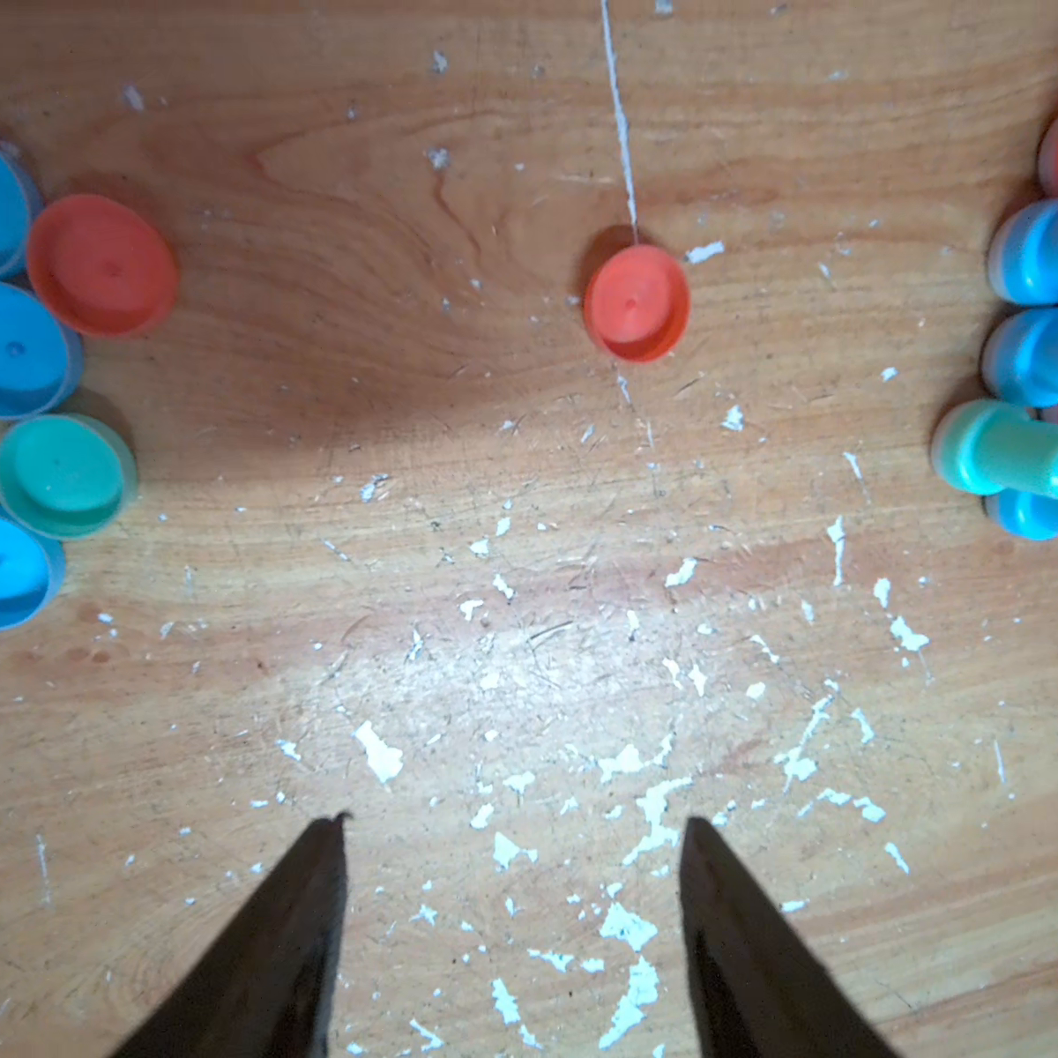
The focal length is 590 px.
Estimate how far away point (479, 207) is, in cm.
14.3
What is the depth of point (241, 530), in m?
0.150
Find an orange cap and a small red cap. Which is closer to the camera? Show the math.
Orange cap: at (100, 262), depth ≈ 12.8 cm
Small red cap: at (640, 292), depth ≈ 15.2 cm
Compare the depths: 12.8 < 15.2
Answer: orange cap
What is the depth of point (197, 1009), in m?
0.061
